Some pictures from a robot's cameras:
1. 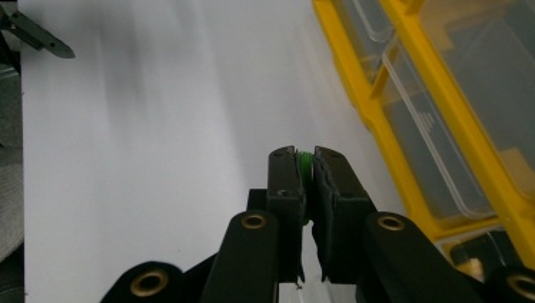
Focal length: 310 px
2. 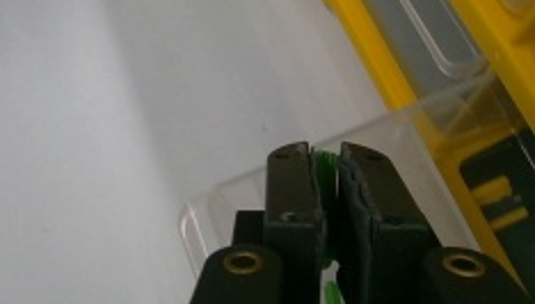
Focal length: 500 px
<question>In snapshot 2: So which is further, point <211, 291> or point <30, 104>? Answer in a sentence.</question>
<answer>The more distant is point <30, 104>.</answer>
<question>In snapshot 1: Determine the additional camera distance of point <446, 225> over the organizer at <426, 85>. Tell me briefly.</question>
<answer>0.045 metres behind.</answer>
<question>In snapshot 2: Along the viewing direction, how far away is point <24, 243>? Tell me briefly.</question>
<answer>0.258 metres from the camera.</answer>
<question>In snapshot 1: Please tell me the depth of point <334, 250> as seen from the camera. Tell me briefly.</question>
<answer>0.077 metres, roughly.</answer>
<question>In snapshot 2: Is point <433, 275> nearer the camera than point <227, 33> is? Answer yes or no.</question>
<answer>yes</answer>
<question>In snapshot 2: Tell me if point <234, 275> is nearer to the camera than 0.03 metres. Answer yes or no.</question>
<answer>no</answer>
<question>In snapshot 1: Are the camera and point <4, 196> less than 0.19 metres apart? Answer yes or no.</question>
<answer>no</answer>
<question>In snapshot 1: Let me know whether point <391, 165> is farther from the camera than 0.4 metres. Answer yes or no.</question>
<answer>no</answer>
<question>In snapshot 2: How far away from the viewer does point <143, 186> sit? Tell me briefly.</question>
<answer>0.263 metres or so.</answer>
